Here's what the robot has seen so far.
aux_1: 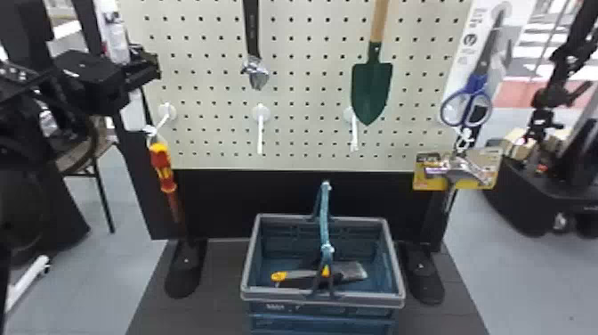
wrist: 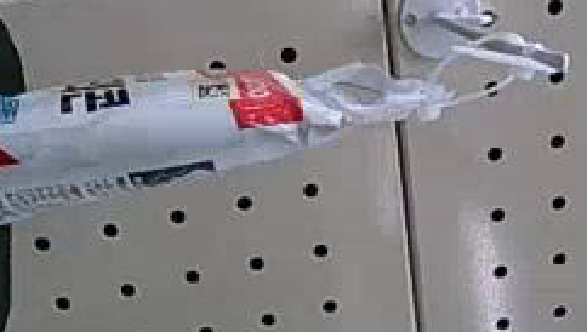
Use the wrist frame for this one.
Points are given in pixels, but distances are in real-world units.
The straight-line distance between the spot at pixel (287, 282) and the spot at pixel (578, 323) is 14.9 centimetres.
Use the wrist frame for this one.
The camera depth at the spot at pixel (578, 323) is 26.4 centimetres.
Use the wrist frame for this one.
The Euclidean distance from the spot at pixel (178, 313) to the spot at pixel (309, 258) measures 6.4 centimetres.
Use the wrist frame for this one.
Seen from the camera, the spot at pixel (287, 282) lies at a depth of 23.8 centimetres.
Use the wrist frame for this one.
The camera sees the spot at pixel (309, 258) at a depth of 23.7 centimetres.
